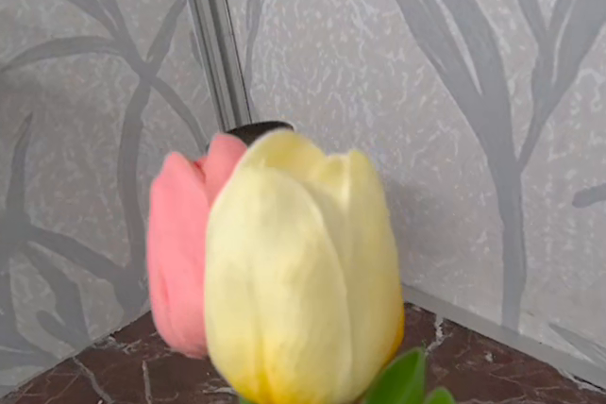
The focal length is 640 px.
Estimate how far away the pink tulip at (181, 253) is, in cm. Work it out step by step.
Actual size ≈ 3.9 cm
Edge pixels: (165, 341), (200, 159)
Size in pixels = √((200 − 165)² + (341 − 159)²) = 185 px
Distance from the camera = focal length × actual size ÷ size in pixels = 640 × 3.9 ÷ 185 = 13.5 cm
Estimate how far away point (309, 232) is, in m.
0.096
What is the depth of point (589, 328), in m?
0.559
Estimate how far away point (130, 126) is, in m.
0.754
